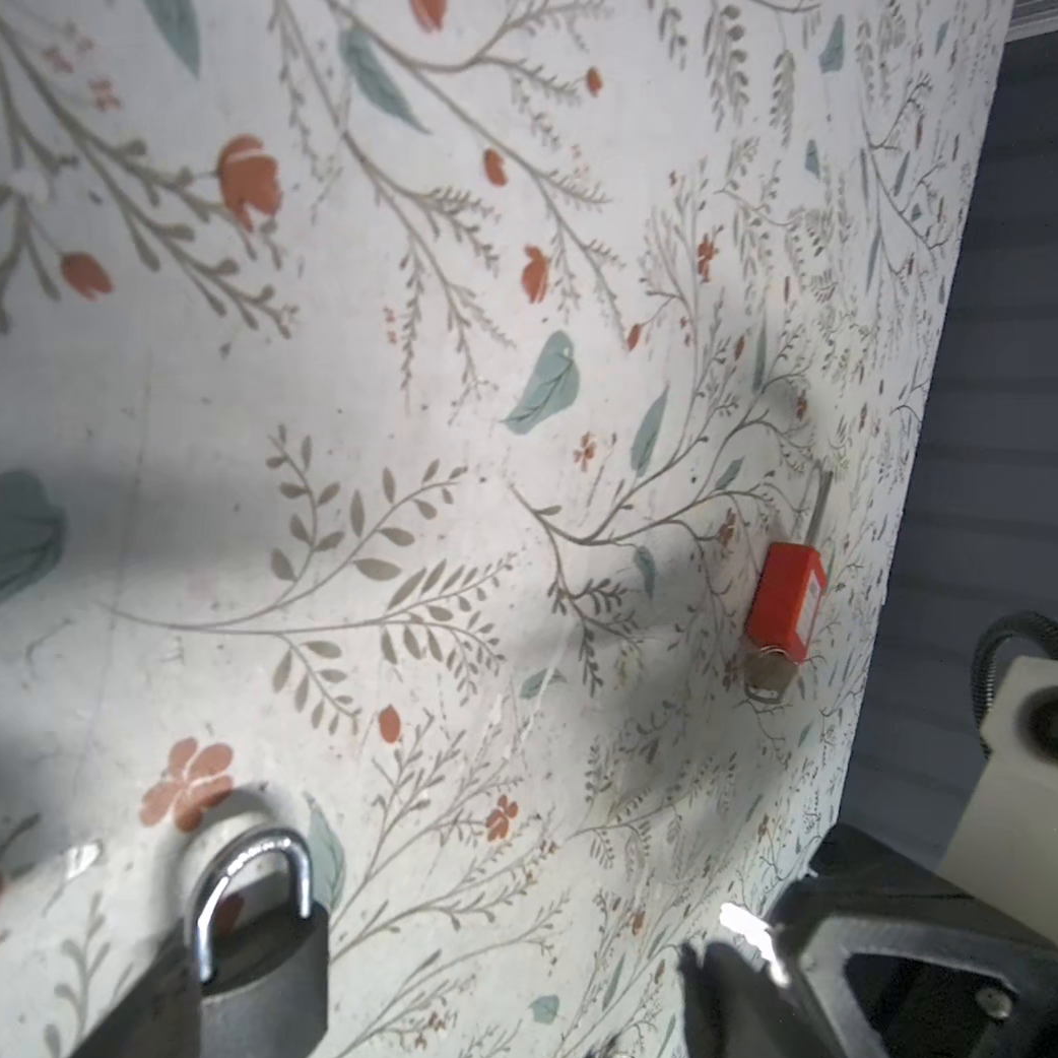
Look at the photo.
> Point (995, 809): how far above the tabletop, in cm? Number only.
10.6
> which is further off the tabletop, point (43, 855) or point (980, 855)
point (980, 855)
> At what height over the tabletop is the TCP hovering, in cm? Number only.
5.3
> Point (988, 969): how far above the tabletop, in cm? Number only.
11.2
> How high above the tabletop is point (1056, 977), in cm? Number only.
12.6
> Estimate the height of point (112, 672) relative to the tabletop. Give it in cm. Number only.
0.0
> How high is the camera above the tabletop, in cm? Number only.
10.4
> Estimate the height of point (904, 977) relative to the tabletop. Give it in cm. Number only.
9.6
